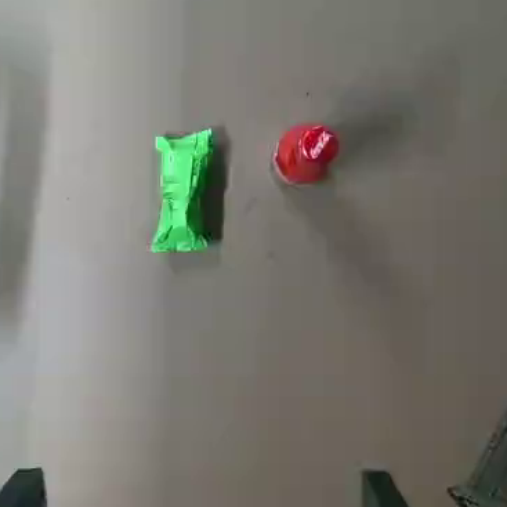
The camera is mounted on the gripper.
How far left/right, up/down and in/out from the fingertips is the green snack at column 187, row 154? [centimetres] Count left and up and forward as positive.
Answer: (+4.4, +14.5, +40.9)
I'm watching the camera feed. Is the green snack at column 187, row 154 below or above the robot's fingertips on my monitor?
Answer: above
